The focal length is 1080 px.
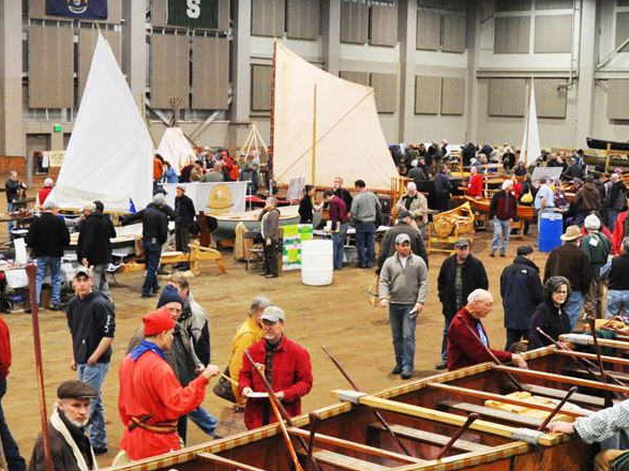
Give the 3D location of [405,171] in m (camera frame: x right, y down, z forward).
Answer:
(3.02, -2.12, 36.55)

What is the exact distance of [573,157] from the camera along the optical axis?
38780 mm

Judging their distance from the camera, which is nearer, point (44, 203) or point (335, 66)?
point (44, 203)

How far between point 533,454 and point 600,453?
70cm

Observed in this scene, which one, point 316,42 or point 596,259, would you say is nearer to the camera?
point 596,259

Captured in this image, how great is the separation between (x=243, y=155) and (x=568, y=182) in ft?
35.3

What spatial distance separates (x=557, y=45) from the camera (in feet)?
163

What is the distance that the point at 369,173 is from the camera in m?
23.9

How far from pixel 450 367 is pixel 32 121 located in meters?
28.0

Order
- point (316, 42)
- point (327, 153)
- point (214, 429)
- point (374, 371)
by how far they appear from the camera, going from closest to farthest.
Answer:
point (214, 429) < point (374, 371) < point (327, 153) < point (316, 42)

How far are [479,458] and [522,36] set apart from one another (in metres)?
45.7

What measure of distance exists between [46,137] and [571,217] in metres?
18.4

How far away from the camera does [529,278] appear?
11.9 meters

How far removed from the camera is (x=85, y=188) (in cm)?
1867

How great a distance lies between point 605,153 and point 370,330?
27.8 meters

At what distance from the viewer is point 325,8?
4398 cm

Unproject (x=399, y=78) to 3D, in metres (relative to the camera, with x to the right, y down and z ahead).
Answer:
(3.65, -6.82, 47.81)

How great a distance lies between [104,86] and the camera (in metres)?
18.4

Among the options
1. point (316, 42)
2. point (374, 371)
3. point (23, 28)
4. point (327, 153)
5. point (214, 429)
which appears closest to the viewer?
point (214, 429)

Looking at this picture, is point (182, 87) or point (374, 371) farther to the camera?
point (182, 87)

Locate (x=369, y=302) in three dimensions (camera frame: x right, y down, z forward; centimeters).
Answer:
(91, 112, 1814)

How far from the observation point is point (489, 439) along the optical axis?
8.05 meters

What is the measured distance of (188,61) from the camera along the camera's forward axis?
39363 mm
